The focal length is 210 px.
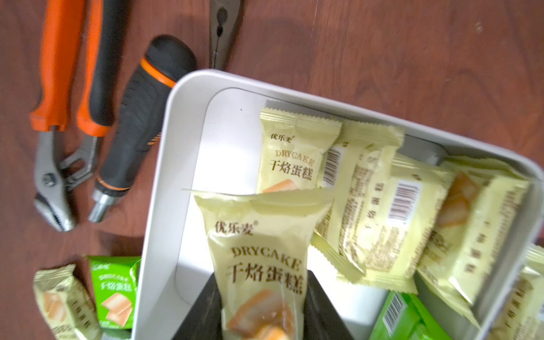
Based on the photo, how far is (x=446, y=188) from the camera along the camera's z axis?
12.4 centimetres

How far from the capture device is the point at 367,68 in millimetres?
146

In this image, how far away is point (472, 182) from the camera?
0.116 metres

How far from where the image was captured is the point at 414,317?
13.5 cm

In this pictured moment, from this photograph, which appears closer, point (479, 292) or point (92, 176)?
point (479, 292)

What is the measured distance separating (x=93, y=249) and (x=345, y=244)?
0.709 feet

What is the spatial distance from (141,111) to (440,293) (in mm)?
210

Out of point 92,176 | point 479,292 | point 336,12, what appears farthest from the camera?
point 92,176

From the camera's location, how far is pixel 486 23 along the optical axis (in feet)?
0.451

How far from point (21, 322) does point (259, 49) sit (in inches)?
13.31

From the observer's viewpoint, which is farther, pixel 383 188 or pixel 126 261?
pixel 126 261

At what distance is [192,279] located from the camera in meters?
0.182

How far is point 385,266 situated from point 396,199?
0.141 feet

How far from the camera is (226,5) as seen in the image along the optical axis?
13.9 cm

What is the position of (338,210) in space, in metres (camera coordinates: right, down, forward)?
(0.040, 0.022, 0.126)

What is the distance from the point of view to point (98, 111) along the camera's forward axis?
15.1 centimetres

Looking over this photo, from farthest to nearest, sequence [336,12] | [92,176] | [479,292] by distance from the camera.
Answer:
[92,176], [336,12], [479,292]

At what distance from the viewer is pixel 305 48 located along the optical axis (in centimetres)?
14.5

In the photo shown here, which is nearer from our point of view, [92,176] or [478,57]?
[478,57]

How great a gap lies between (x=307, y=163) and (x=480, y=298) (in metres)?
0.111

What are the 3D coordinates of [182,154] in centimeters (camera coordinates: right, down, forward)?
(-6.1, -1.0, 13.8)

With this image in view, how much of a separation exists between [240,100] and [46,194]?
186 mm

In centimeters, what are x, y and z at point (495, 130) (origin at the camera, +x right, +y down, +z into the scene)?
(15.5, -2.6, 14.7)
